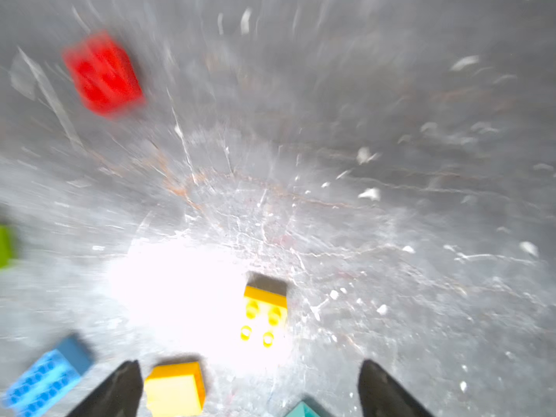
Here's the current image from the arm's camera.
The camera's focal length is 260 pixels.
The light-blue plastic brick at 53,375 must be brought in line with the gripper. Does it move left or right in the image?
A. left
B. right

B

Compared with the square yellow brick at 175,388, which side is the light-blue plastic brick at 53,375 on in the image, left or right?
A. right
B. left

B

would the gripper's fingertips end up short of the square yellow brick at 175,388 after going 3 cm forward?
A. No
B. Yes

B

